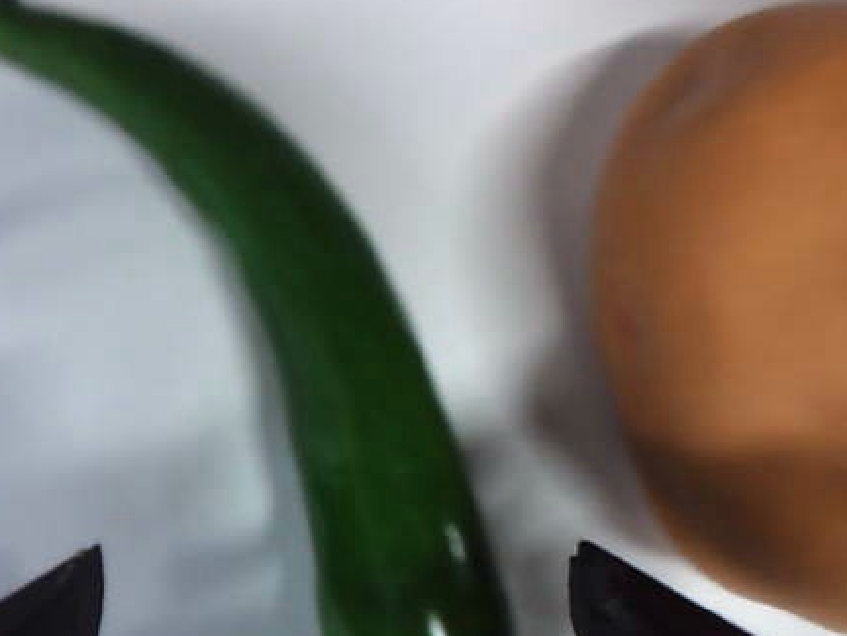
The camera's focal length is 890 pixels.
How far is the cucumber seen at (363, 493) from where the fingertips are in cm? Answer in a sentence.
I'd put it at 1.4 cm.
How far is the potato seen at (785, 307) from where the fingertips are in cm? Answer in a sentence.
I'd put it at 7.1 cm.
